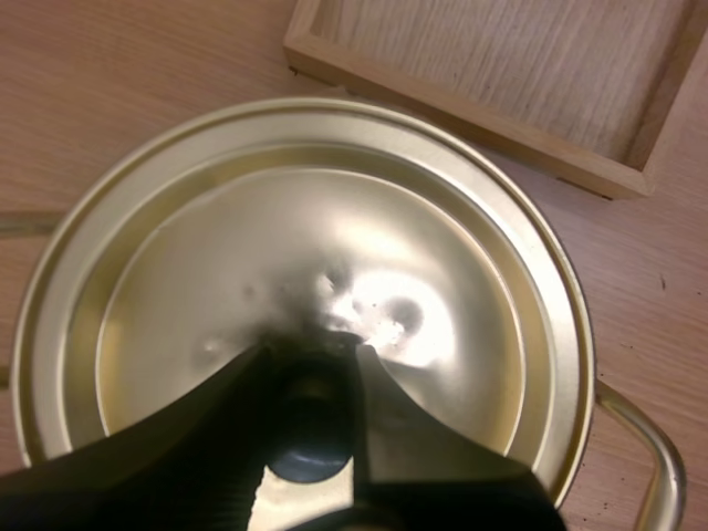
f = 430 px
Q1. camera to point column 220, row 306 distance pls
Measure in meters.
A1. approximately 0.130 m

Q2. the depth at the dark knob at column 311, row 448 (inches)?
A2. approximately 4.4 in

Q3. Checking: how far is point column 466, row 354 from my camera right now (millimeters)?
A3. approximately 135 mm

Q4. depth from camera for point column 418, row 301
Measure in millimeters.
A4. approximately 132 mm

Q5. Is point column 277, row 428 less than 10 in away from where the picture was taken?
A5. yes

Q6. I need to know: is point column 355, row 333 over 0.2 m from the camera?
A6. no

